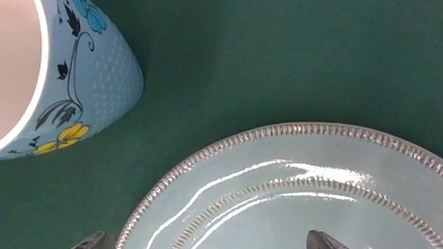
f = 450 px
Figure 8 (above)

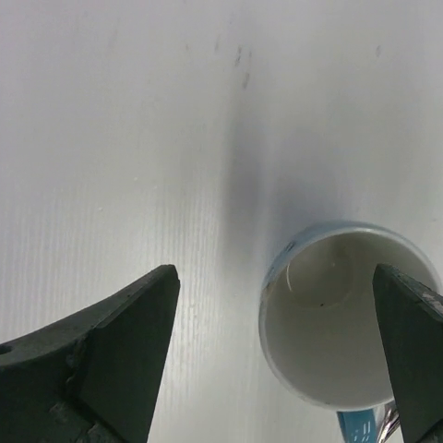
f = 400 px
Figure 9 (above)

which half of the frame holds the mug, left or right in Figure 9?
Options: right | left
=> right
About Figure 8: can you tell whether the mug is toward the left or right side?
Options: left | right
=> left
